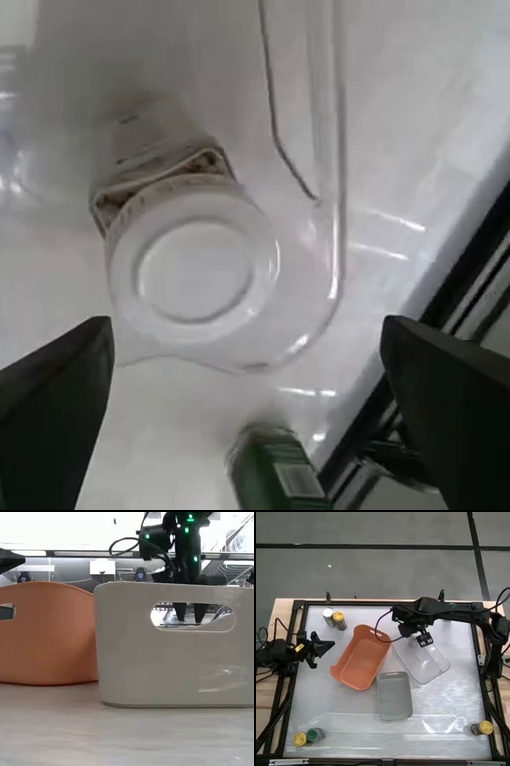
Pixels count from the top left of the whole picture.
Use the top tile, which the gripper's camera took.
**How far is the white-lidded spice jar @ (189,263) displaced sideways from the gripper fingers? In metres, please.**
0.016 m left.

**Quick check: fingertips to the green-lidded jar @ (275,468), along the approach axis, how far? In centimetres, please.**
12.5 cm.

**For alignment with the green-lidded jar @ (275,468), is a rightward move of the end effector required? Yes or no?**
Yes.

